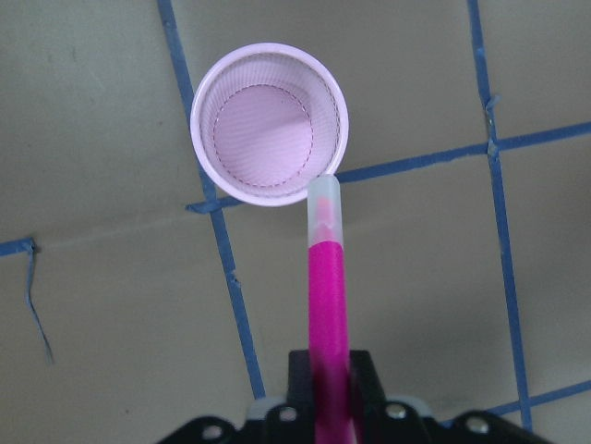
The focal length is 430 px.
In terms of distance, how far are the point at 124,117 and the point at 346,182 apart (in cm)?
18.2

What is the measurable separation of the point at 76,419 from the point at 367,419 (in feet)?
1.109

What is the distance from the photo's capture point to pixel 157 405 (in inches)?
14.36

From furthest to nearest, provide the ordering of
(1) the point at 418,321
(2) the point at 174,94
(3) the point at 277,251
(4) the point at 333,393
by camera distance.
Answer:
1. (1) the point at 418,321
2. (3) the point at 277,251
3. (2) the point at 174,94
4. (4) the point at 333,393

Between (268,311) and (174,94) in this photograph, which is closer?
(174,94)

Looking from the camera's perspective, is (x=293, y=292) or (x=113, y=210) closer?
(x=113, y=210)

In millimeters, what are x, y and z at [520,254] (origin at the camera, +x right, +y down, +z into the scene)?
(199, 28, 382)

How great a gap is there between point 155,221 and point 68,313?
102 millimetres

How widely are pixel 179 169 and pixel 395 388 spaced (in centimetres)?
26.9

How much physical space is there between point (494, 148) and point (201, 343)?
29.8 centimetres

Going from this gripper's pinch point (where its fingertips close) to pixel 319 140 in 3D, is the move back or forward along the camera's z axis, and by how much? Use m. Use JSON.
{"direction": "forward", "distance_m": 0.150}

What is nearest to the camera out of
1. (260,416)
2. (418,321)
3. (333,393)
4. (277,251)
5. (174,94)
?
(260,416)

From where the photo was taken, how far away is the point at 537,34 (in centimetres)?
35.5

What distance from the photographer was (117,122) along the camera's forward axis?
32.8cm

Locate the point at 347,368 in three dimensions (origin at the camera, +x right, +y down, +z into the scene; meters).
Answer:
(0.018, 0.050, 0.149)

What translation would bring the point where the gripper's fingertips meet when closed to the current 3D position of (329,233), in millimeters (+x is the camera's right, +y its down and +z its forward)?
(2, -53, 31)

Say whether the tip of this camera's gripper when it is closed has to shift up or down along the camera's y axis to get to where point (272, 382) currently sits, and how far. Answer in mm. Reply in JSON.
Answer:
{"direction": "down", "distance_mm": 80}

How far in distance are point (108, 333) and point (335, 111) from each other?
255 millimetres

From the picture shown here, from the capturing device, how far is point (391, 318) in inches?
14.85

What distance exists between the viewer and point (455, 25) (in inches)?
13.64

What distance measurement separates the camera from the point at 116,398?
14.16 inches

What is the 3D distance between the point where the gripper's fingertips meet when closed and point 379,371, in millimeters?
243

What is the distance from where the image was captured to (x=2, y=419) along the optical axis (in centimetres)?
35.1

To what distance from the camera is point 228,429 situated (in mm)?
106

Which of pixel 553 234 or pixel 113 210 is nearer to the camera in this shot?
pixel 113 210

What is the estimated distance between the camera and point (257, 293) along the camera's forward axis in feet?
1.181

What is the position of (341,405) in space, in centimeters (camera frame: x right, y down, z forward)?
(1.4, 5.9, 13.9)
